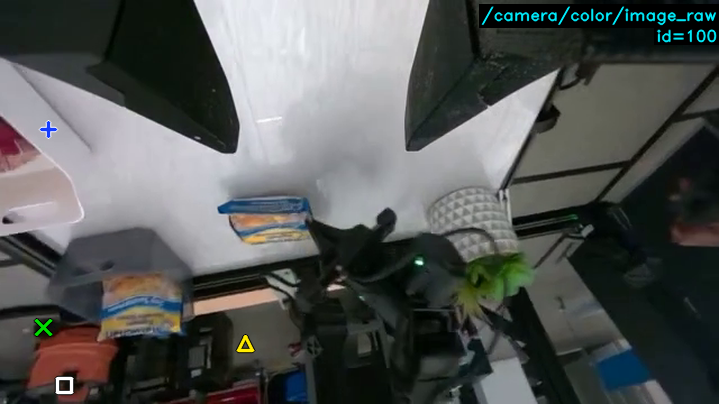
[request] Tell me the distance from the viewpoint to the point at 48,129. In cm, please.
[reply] 33.9 cm
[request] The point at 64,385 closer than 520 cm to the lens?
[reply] yes
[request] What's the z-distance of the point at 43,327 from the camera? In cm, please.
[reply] 239.5 cm
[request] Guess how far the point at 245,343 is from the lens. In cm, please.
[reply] 341.9 cm
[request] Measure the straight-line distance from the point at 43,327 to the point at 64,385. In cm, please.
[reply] 42.5 cm
